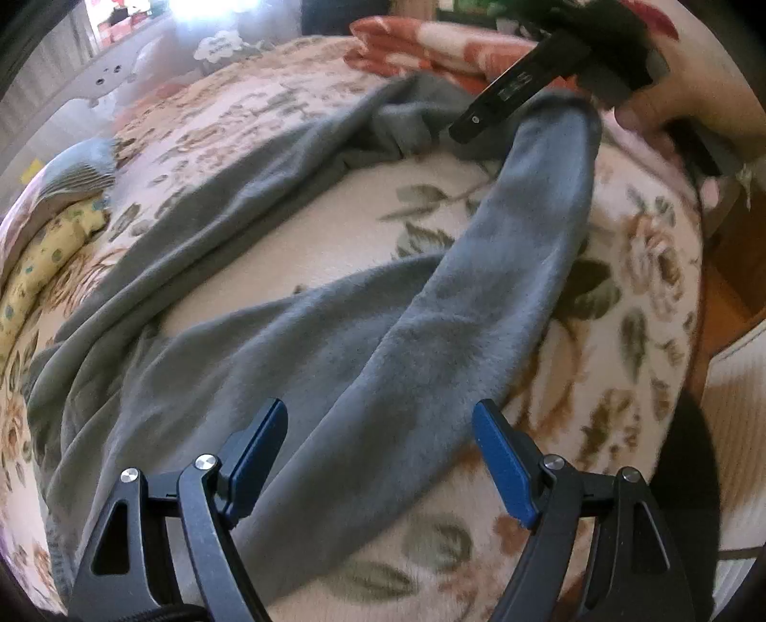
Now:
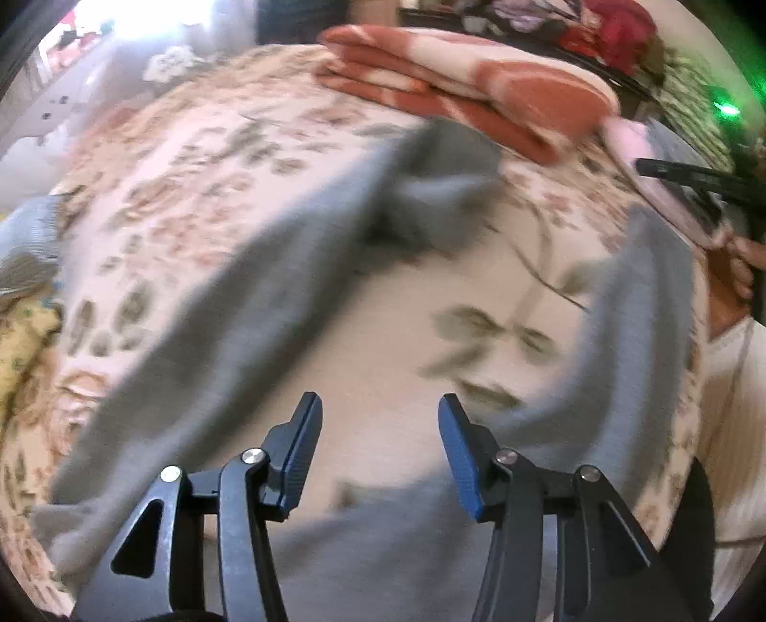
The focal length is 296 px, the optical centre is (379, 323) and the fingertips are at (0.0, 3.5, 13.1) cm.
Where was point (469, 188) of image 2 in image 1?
[433, 109]
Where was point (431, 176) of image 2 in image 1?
[407, 105]
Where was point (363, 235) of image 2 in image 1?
[351, 139]
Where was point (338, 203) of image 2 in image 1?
[333, 117]
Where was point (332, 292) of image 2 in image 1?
[328, 176]
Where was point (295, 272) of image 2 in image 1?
[295, 155]
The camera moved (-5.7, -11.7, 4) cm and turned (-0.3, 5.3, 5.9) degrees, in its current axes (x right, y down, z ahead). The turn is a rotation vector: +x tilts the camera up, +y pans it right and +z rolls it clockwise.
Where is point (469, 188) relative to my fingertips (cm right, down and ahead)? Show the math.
In image 1: (433, 109)
Lens distortion: noticeable, but triangulation still works here
Corrected for the turn = (433, 109) rotated by (0.3, -5.3, -5.9) degrees = (383, 106)
Disparity in x = 383 - 469 = -86 px
Pixels from centre = 383 - 379 = 4 px
Depth = (focal length * move right - pixels from centre * move ahead) / disparity = (296 * (-5.7) - 4 * 4) / (-86) = (-1687.2 - 16) / (-86) = -1703.2 / (-86) = 19.8 cm
Right of the camera ~ 6.7 cm
Down from the camera ~ -10.0 cm
Offset = (right, down, depth) - fingertips = (6.7, -10.0, 19.8) - (0.0, 3.5, 13.1) = (6.7, -13.5, 6.7) cm
Between the fingers? no
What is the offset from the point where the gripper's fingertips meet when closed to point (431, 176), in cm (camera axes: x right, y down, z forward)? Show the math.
In image 1: (407, 105)
Lens distortion: noticeable, but triangulation still works here
Corrected for the turn = (407, 105) rotated by (0.3, -5.3, -5.9) degrees = (357, 102)
Disparity in x = 357 - 431 = -74 px
Pixels from centre = 357 - 379 = -22 px
Depth = (focal length * move right - pixels from centre * move ahead) / disparity = (296 * (-5.7) - (-22) * 4) / (-74) = (-1687.2 - (-88)) / (-74) = -1599.2 / (-74) = 21.6 cm
Right of the camera ~ 4.1 cm
Down from the camera ~ -11.9 cm
Offset = (right, down, depth) - fingertips = (4.1, -11.9, 21.6) - (0.0, 3.5, 13.1) = (4.1, -15.4, 8.5) cm
Between the fingers? no
